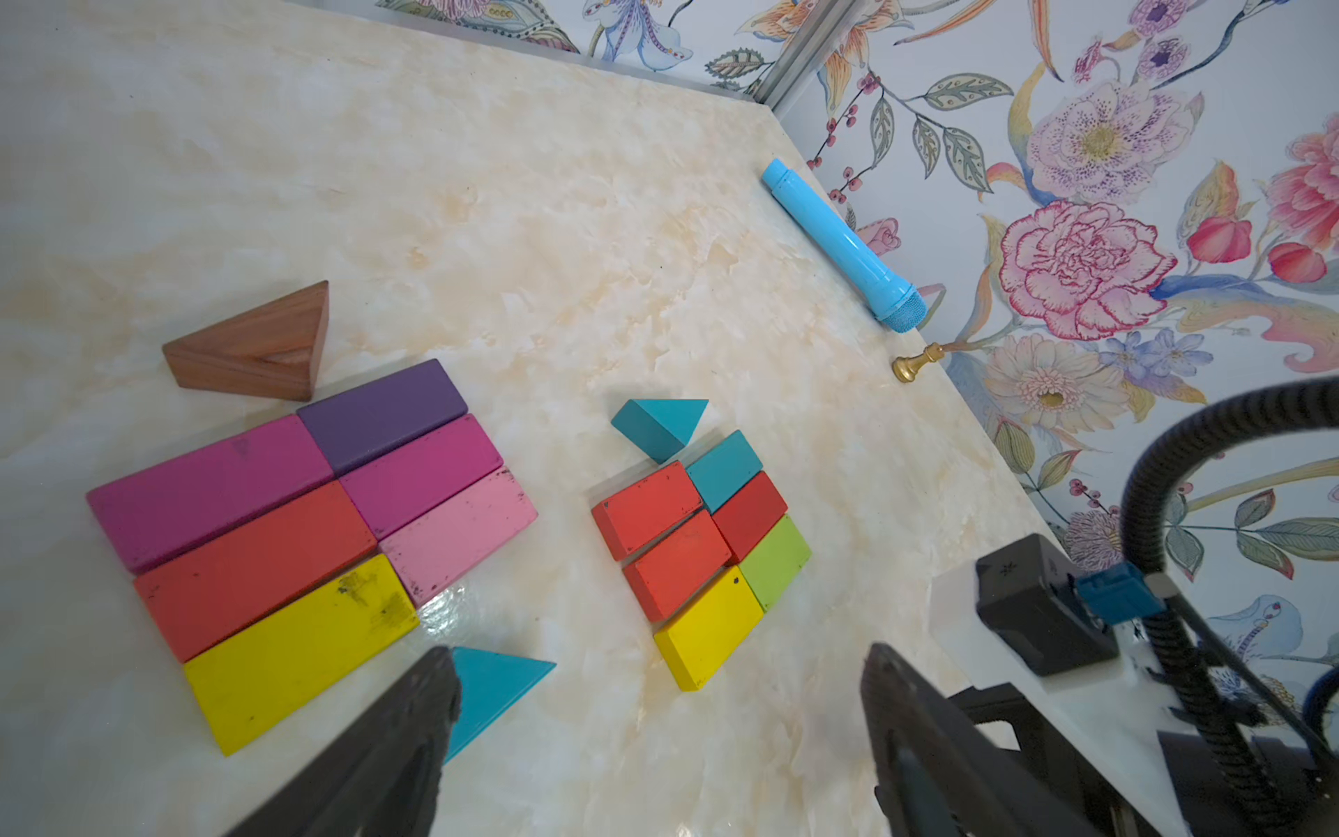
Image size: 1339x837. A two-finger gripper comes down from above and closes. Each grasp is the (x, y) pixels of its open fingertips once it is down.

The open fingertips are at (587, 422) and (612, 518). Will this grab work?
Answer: No

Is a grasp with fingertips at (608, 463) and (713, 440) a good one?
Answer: No

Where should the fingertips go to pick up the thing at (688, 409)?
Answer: [[600, 439], [706, 423]]

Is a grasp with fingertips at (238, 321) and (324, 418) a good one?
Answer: Yes

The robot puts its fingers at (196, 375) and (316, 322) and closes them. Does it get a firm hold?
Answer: No

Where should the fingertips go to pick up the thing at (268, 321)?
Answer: [[137, 401], [354, 306]]

